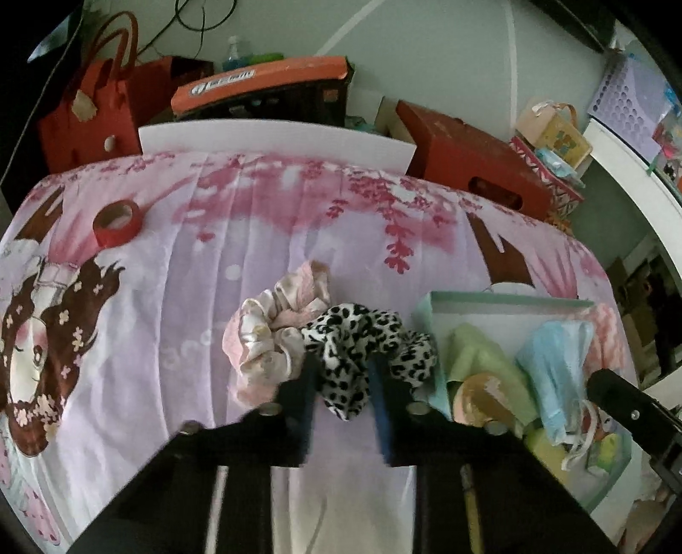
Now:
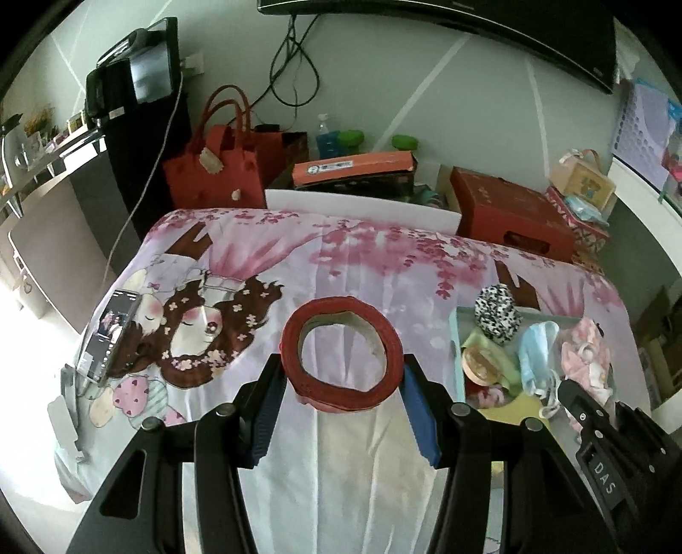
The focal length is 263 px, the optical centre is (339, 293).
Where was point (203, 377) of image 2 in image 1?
[38, 439]
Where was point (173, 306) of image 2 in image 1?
[9, 320]
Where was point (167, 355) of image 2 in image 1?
[10, 398]
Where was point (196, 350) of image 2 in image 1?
[28, 394]
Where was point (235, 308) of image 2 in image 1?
[61, 318]
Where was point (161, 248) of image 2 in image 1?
[13, 233]
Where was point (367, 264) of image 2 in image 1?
[262, 216]
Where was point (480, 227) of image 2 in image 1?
[438, 169]
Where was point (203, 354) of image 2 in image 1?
[34, 402]
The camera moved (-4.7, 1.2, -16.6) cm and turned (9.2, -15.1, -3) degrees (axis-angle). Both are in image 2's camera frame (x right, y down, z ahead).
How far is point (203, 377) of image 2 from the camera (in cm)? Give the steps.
Same point in image 1: (38, 439)
Lens distortion: too large to triangulate
Depth ≈ 26.8 cm
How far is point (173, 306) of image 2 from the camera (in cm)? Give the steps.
Same point in image 1: (9, 320)
Lens distortion: too large to triangulate
Depth ≈ 33.0 cm
